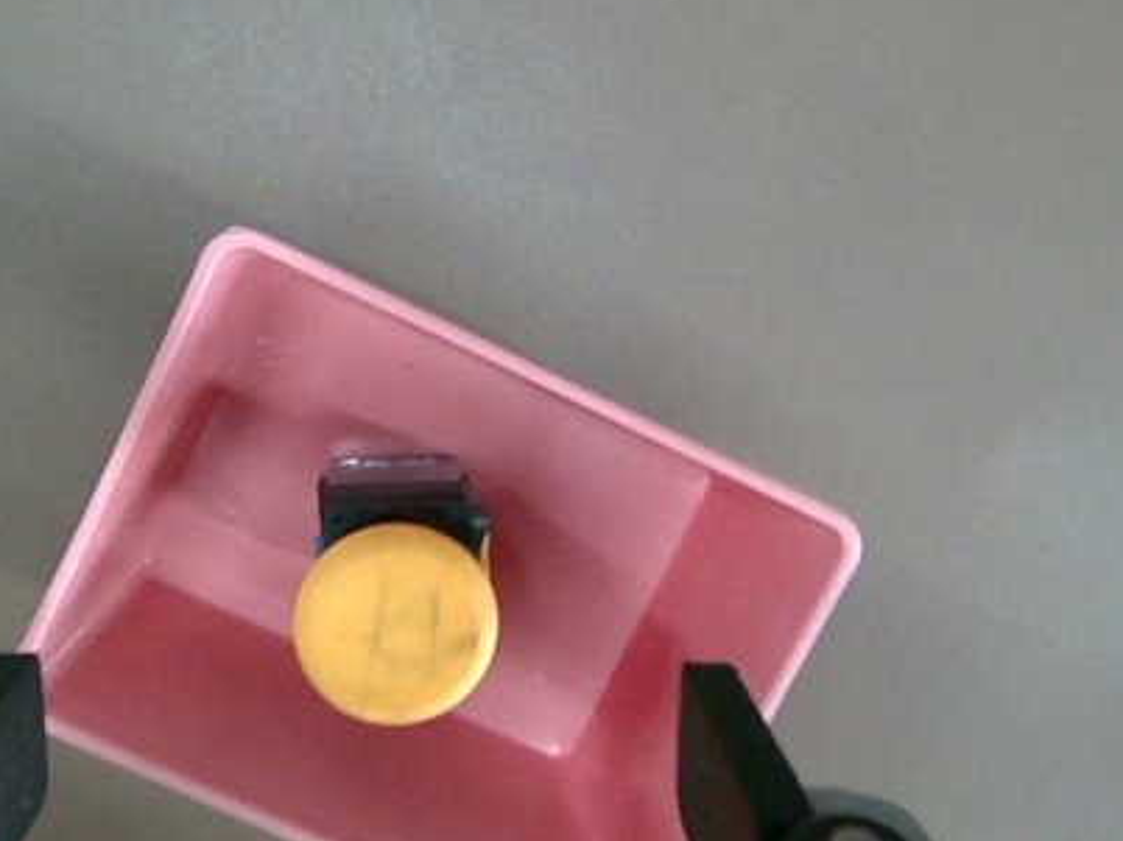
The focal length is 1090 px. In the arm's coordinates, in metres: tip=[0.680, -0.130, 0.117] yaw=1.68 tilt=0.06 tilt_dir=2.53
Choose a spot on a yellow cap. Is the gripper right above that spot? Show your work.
Yellow cap: at (395, 632)
Spot straight below the gripper: (374, 599)
Offset right in the image ≈ 0.004 m
Offset up in the image ≈ -0.007 m
Image right, in the arm's axes = (cos(yaw), sin(yaw)) = (cos(1.68), sin(1.68)) = (-0.109, 0.994)
Image up, in the arm's axes = (-sin(yaw), cos(yaw)) = (-0.994, -0.109)
Move = offset right × image right + offset up × image up = 0.004 × (-0.109, 0.994) + (-0.007) × (-0.994, -0.109) = (0.007, 0.005) m
Target = tip + move = (0.680, -0.130) + (0.007, 0.005) = (0.687, -0.125) m
Distance to move = √(0.007² + 0.005²) = 0.009 m
Lined up (within 0.02 m)? 0.009 < 0.02, so yes
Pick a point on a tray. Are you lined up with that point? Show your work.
Tray: at (747, 568)
Spot straight below the gripper: (374, 599)
Offset right in the image ≈ 0.085 m
Offset up in the image ≈ -0.010 m (measured in the arm's xy plane; from this camera angle, the point appears above the landing spot)
Image right, in the arm's axes = (cos(yaw), sin(yaw)) = (cos(1.68), sin(1.68)) = (-0.109, 0.994)
Image up, in the arm's axes = (-sin(yaw), cos(yaw)) = (-0.994, -0.109)
Move = offset right × image right + offset up × image up = 0.085 × (-0.109, 0.994) + (-0.010) × (-0.994, -0.109) = (0.001, 0.086) m
Target = tip + move = (0.680, -0.130) + (0.001, 0.086) = (0.681, -0.044) m
Distance to move = √(0.001² + 0.086²) = 0.086 m
Lined up (within 0.02 m)? 0.086 ≥ 0.02, so no
